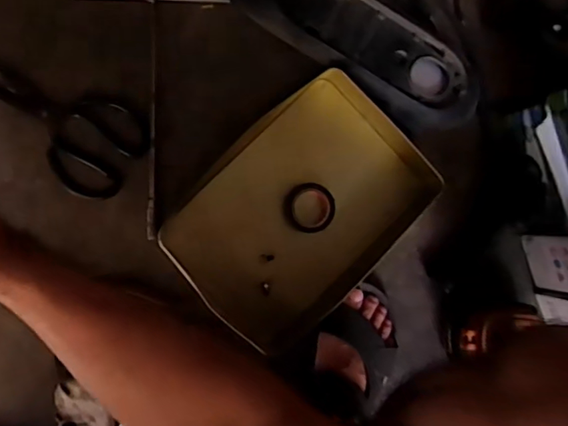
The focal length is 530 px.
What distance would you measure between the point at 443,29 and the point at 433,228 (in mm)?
287

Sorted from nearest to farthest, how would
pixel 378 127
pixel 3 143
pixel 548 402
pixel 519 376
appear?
pixel 548 402, pixel 519 376, pixel 3 143, pixel 378 127

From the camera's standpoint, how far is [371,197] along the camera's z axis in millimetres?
723

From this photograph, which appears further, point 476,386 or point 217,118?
point 217,118

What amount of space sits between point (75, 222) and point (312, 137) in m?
0.327

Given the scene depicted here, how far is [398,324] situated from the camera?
0.730 m

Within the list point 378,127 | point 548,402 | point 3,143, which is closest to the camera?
point 548,402

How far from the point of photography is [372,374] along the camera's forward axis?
676 millimetres

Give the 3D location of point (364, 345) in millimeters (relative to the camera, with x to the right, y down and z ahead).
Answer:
(100, 166, 680)

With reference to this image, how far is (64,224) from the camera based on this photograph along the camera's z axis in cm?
64.3

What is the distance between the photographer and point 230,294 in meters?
0.684

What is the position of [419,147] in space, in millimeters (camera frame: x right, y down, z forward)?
(171, -83, 687)

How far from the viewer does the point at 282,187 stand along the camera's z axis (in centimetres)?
69.8

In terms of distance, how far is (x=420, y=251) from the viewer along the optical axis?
2.406ft

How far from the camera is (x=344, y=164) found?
28.45 inches

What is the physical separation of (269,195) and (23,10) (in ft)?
1.276

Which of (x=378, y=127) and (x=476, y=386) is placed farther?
(x=378, y=127)

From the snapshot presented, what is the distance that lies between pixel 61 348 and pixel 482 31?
0.677m

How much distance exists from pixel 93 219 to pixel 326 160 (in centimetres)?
31.6

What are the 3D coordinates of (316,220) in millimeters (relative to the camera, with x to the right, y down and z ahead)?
(42, 9, 697)

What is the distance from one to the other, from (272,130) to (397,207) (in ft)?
0.639

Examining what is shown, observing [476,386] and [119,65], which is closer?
[476,386]

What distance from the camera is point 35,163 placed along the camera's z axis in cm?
63.6
